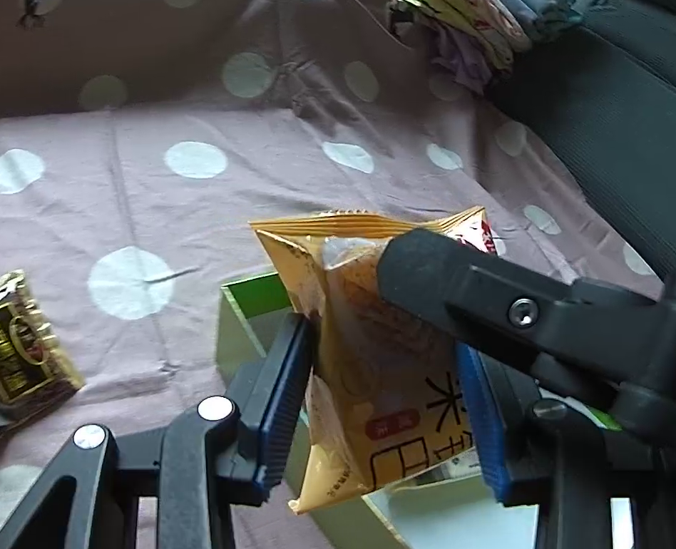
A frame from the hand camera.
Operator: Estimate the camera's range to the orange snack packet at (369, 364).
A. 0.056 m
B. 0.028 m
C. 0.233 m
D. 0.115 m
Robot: D. 0.115 m
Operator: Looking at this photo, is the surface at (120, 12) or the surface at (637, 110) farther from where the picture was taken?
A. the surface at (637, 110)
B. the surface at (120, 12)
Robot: A. the surface at (637, 110)
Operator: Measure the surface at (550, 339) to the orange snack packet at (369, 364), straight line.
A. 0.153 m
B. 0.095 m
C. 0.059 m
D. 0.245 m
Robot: C. 0.059 m
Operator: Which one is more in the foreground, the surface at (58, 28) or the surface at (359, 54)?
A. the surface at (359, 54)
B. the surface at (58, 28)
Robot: B. the surface at (58, 28)
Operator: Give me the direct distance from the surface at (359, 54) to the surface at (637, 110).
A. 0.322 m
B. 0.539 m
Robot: B. 0.539 m
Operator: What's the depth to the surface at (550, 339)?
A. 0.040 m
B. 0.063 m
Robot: B. 0.063 m
